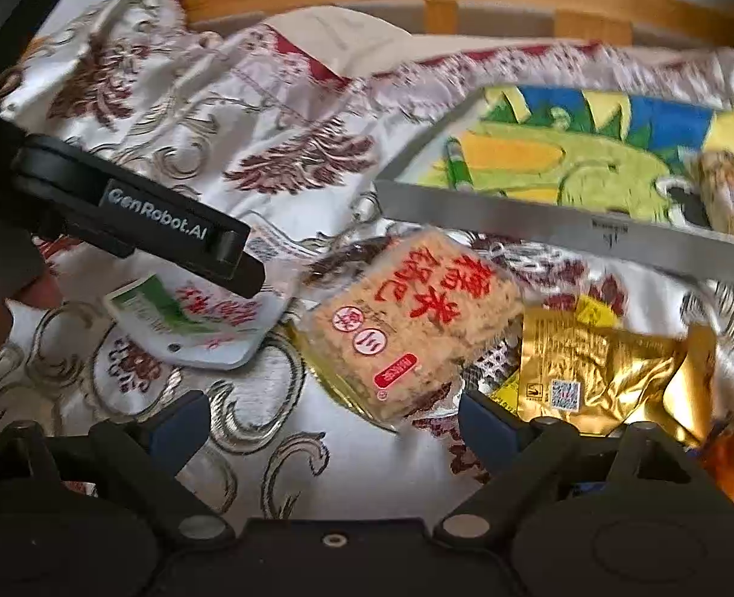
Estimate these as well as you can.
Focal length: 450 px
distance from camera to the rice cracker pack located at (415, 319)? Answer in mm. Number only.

220

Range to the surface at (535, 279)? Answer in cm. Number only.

24.6

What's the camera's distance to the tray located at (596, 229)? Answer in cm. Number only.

25.6

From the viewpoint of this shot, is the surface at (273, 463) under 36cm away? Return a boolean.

true

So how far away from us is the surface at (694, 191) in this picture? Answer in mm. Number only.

289

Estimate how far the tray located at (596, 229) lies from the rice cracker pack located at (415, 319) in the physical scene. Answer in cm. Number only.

13.7

